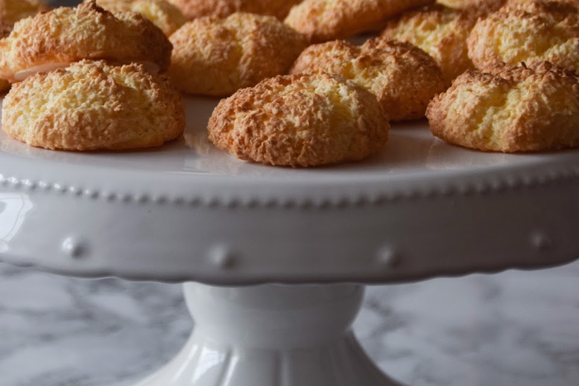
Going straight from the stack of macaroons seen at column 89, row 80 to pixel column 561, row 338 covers 35.6 centimeters.
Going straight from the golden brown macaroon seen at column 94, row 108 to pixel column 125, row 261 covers 5.1 centimeters.
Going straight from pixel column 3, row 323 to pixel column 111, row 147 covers 32.8 centimeters.
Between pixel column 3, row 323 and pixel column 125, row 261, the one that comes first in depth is pixel column 125, row 261.
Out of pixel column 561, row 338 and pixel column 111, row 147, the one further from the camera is pixel column 561, row 338.
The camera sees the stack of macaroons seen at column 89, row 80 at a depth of 51.1 centimeters.
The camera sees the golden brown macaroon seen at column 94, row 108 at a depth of 49.8 centimeters.
